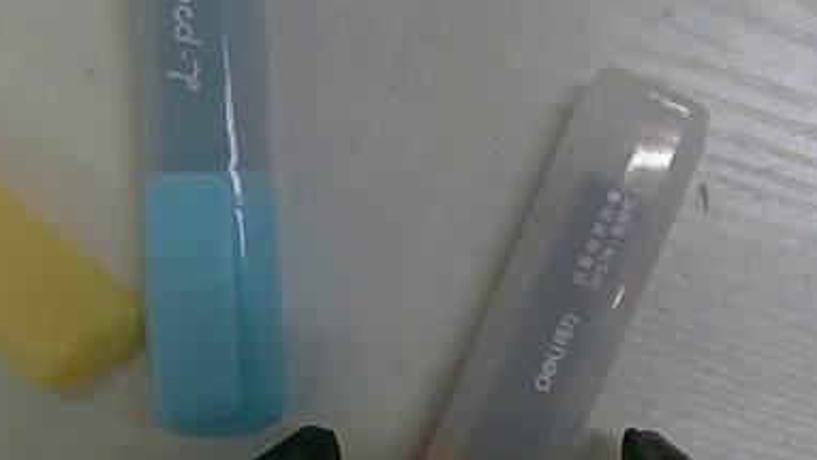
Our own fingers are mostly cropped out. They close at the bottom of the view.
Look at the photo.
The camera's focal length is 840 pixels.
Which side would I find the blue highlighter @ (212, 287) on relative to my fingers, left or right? left
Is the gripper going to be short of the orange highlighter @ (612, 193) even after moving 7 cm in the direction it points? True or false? false
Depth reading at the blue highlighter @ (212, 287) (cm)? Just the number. 14.1
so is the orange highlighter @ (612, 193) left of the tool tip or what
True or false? false
